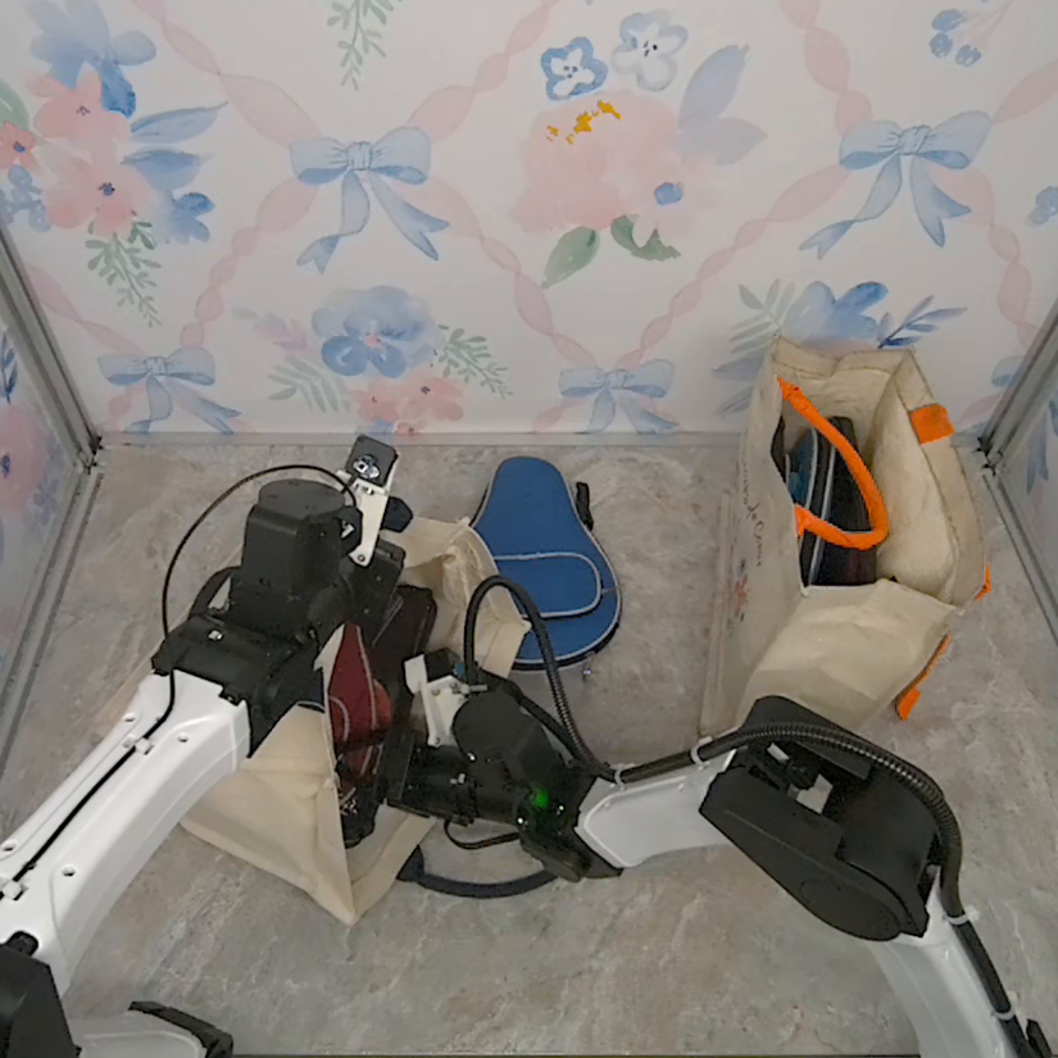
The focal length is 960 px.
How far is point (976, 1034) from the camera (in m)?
0.610
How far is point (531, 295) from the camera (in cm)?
110.4
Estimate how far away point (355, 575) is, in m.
0.726
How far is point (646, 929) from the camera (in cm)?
85.4
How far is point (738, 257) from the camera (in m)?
1.067
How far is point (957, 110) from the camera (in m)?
0.938
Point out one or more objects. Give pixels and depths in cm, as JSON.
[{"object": "dark items in orange bag", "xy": [822, 484], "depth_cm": 93.2}]
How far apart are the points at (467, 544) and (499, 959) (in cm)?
36.9
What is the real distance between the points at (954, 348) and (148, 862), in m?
1.058
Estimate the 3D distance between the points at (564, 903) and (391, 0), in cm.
83.1
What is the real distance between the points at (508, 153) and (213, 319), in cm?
40.0
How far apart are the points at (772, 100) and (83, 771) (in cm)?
85.1
